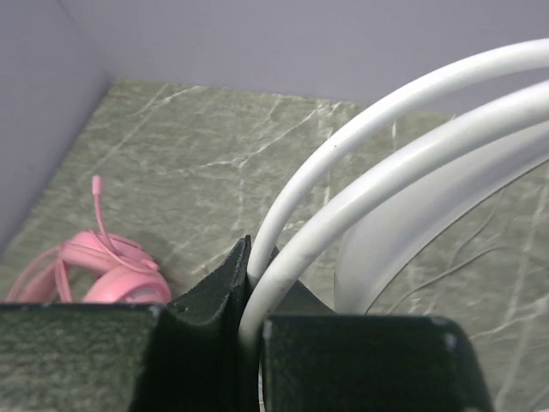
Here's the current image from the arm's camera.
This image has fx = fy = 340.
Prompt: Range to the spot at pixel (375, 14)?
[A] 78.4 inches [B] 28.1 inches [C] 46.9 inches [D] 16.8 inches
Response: D

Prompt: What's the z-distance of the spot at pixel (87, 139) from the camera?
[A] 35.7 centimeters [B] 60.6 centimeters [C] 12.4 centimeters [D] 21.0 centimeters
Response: B

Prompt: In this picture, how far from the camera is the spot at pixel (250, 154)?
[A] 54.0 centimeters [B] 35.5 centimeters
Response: A

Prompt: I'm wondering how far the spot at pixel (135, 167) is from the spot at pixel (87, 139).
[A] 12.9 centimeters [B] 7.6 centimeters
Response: A

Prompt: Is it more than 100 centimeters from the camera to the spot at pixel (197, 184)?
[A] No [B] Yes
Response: A

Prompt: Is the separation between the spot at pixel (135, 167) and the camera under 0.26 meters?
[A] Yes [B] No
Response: B

